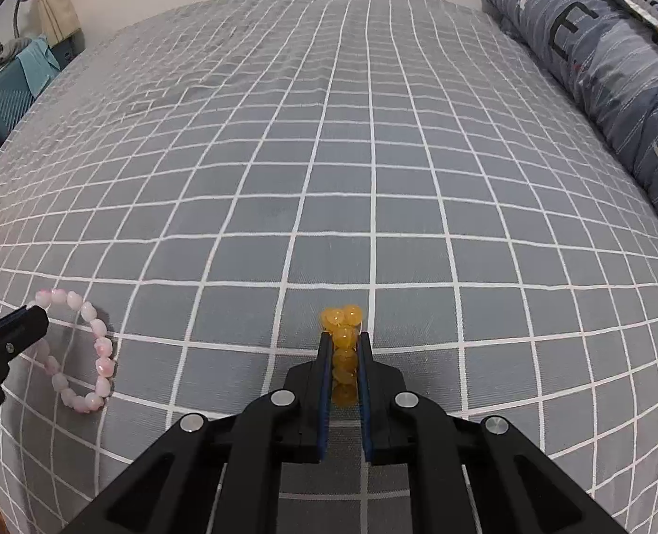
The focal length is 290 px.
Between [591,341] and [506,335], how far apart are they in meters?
0.078

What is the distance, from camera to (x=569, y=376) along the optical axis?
0.410 feet

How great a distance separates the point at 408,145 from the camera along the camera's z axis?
0.798ft

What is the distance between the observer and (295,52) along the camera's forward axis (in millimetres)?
381

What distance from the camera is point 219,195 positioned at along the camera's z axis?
20.7 centimetres

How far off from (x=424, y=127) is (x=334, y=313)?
9.26 inches

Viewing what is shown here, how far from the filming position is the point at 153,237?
0.186 meters

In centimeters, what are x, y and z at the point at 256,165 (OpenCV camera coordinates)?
(-6.0, -8.3, 22.5)

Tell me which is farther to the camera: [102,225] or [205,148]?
[205,148]

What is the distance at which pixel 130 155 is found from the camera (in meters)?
0.247

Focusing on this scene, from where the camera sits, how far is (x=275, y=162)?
8.94 inches

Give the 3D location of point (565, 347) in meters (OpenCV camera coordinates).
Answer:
(0.149, 0.051, 0.135)

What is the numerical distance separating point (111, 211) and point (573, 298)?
0.377m

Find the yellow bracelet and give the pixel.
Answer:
(342, 342)

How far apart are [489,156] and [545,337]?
18.3 centimetres

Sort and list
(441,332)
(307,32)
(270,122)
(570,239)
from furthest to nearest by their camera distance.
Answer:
(307,32)
(270,122)
(570,239)
(441,332)

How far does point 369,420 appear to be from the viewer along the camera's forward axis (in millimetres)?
67

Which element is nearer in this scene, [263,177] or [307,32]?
[263,177]
